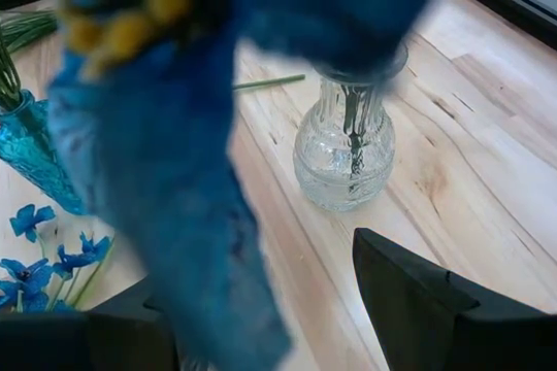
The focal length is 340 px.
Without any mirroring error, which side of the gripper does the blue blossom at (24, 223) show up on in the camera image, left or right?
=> left
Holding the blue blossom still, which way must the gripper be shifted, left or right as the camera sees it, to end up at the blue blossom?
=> left
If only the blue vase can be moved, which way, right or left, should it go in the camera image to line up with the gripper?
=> right
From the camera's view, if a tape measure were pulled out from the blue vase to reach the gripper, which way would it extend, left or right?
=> right
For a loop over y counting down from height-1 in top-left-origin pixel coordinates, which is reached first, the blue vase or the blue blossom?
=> the blue blossom
